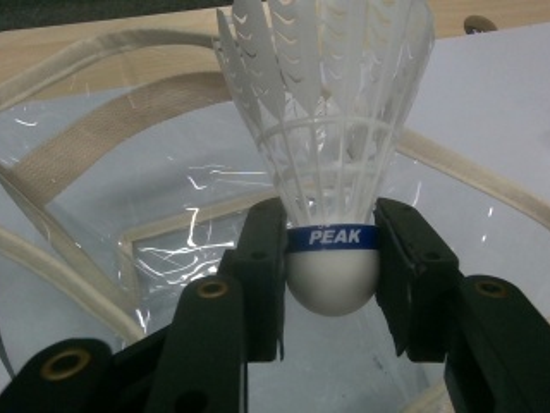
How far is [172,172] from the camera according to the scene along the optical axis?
1.041 feet

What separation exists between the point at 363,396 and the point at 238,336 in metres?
0.26

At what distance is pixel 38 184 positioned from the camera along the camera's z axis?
0.690ft

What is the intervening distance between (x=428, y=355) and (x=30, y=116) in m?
0.35

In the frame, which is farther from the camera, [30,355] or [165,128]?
[165,128]

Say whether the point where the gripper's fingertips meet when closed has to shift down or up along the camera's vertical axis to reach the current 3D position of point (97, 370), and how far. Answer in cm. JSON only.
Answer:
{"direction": "down", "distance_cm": 1.7}

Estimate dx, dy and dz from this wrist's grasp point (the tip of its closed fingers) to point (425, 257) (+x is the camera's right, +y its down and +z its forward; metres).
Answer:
(0.016, 0.003, -0.037)

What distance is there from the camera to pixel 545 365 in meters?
0.05

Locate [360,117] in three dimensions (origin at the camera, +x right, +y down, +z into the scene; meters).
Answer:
(0.017, -0.018, 0.075)

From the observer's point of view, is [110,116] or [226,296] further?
[110,116]

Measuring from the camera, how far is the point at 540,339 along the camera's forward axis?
56 millimetres

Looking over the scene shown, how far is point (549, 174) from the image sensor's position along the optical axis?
14.63 inches

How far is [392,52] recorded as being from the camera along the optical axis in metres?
0.07

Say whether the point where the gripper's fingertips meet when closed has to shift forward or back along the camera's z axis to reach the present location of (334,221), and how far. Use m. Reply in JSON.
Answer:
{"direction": "back", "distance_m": 0.031}

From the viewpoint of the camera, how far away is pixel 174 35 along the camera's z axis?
7.67 inches

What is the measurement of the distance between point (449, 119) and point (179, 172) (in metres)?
0.28

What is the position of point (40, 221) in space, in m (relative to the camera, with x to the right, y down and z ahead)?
(-0.133, 0.008, 0.217)

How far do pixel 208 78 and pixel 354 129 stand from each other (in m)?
0.17

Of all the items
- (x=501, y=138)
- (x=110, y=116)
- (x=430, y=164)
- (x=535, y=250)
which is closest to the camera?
(x=430, y=164)

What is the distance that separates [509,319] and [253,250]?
49 mm

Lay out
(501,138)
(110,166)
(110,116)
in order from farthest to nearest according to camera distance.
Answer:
1. (501,138)
2. (110,166)
3. (110,116)

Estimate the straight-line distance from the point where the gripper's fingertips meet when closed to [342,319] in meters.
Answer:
0.20

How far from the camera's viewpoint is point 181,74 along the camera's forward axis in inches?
8.86

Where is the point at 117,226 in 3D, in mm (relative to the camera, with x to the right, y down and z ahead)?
(-122, 15, 297)

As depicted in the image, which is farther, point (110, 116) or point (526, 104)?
point (526, 104)

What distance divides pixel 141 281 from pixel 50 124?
0.15 m

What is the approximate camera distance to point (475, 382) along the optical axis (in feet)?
0.21
